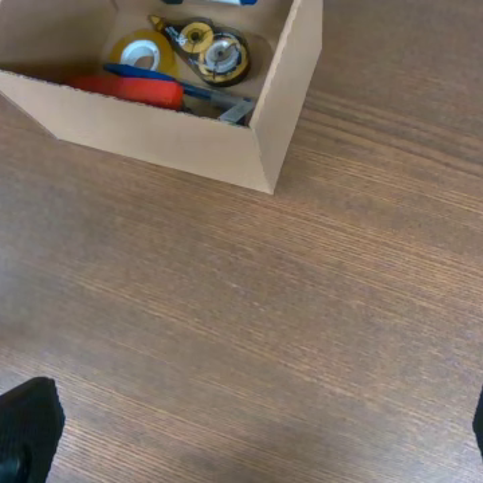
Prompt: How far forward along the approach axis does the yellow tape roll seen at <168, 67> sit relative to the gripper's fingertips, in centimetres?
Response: 31.2

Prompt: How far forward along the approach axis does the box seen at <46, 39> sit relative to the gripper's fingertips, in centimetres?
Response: 28.0

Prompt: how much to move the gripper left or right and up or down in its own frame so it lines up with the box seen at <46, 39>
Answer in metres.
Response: left 0.168, up 0.074

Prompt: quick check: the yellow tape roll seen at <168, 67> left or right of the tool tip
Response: left

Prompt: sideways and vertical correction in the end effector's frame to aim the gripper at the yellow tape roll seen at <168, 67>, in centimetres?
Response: left 8.6, up 5.2

